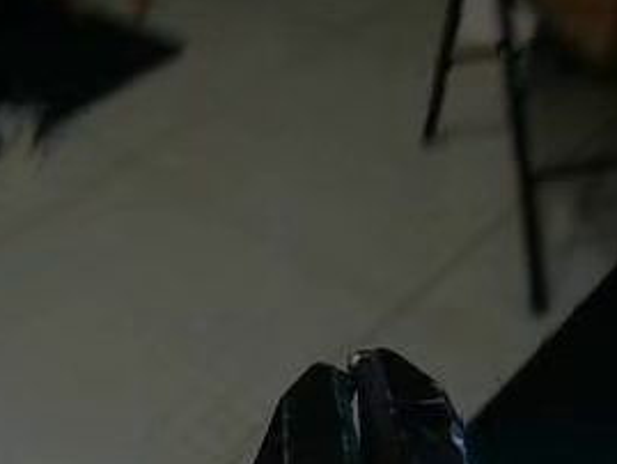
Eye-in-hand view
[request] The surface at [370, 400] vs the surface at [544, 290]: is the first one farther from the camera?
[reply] no
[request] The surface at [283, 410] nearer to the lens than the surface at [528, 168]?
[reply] yes
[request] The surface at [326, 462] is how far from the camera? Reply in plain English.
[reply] From where the picture was taken, the surface at [326, 462] is about 8.1 cm away.
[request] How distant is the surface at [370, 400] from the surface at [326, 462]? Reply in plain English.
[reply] The Euclidean distance from the surface at [326, 462] to the surface at [370, 400] measures 1.0 cm.
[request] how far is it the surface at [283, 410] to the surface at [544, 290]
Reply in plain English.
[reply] Measured in 3D, the distance from the surface at [283, 410] to the surface at [544, 290] is 110.9 cm.
